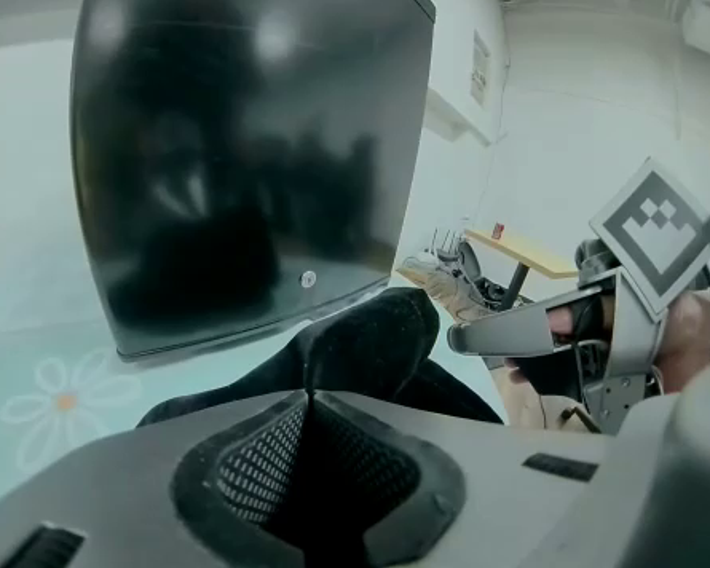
Operator: Now determine: the surface at [227, 130] or the surface at [262, 225], which is farther from the camera?
Robot: The surface at [262, 225].
Operator: I want the one farther from the camera, the surface at [115, 334] or the surface at [391, 187].
Robot: The surface at [391, 187].
Operator: What's the range from the camera to the surface at [329, 138]?
Robot: 210 mm.
Operator: Tell me the distance from the camera to the surface at [208, 145].
Robot: 139 mm.
